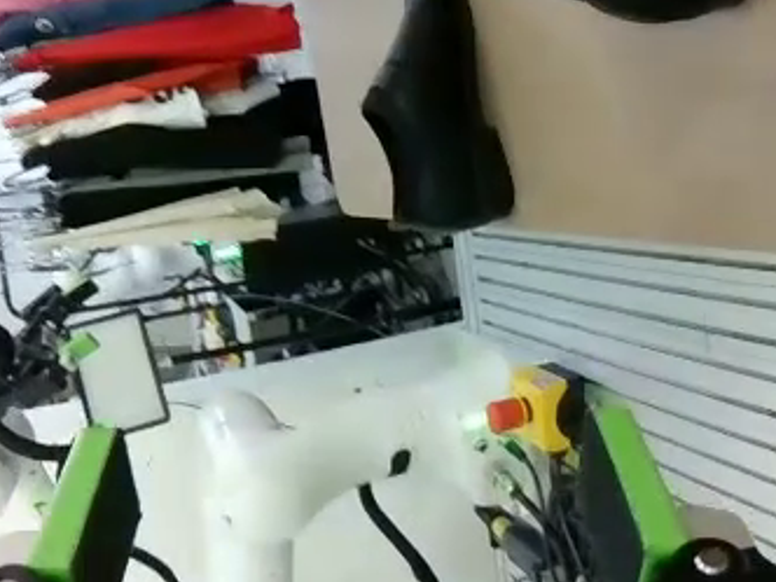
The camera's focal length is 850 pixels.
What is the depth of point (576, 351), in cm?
89.9
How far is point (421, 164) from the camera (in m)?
0.676
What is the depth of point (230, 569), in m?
0.932
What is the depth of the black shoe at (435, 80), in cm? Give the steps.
Real span ≈ 9.8 cm
Endpoints: (366, 97), (477, 70)
Span in pixels = √((477 - 366)² + (97 - 70)²) = 114 px
Distance = focal length × real span / span in pixels = 850 × 9.8 / 114 = 73.1 cm
